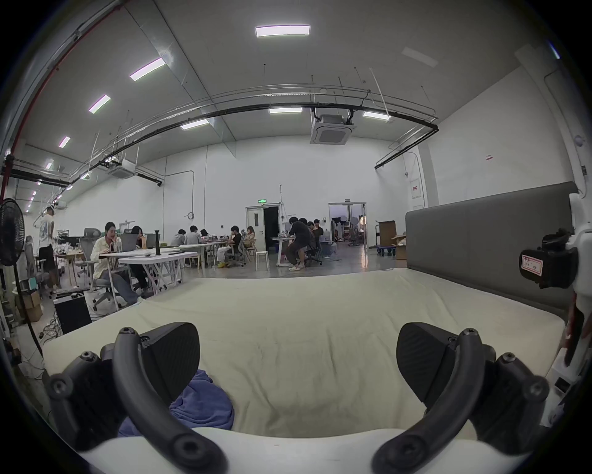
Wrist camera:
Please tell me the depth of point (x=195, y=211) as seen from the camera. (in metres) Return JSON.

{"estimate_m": 7.007}

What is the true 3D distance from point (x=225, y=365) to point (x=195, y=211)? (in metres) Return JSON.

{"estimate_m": 8.059}

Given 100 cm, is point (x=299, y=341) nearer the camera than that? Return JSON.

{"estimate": true}

